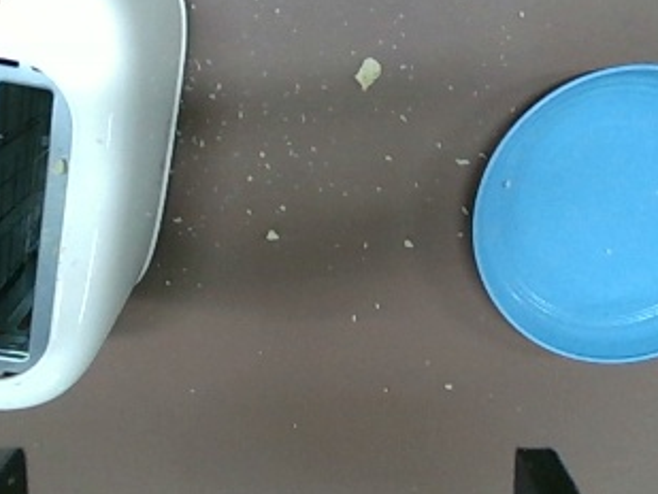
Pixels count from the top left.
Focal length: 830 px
Which one is more in the foreground, the toaster at pixel [96, 105] or pixel [412, 422]?
=> The toaster at pixel [96, 105].
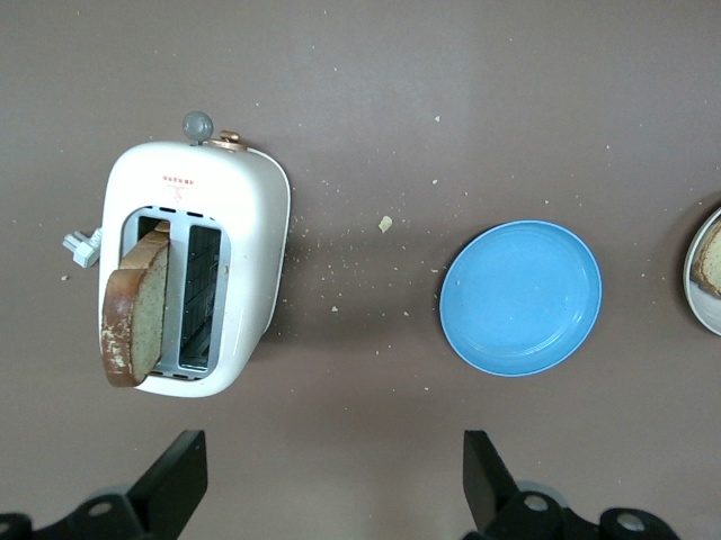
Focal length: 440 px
Which one is more in the foreground, the toaster at pixel [242, 281] or the blue plate at pixel [521, 296]?
=> The toaster.
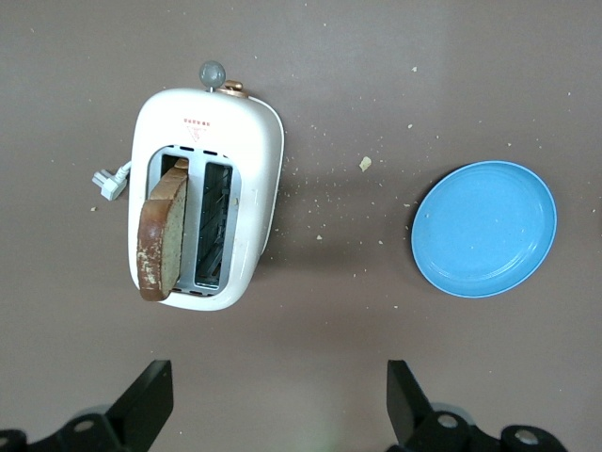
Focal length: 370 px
Which one is more in the foreground, pixel [357, 433] or the toaster at pixel [255, 141]?
=> The toaster at pixel [255, 141].
